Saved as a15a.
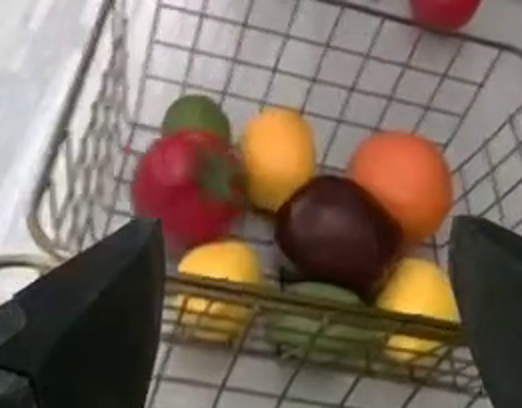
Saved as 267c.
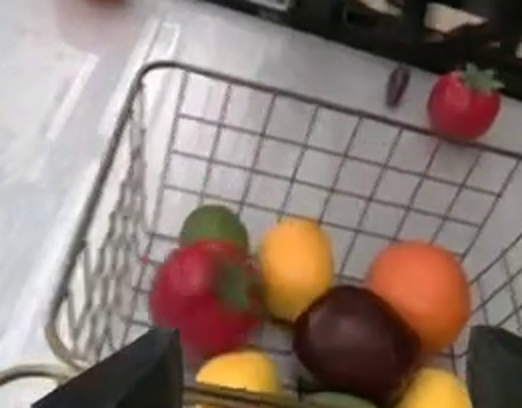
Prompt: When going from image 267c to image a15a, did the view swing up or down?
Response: down

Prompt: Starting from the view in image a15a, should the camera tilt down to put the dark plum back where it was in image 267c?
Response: no

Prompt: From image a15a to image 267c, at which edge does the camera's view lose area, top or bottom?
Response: bottom

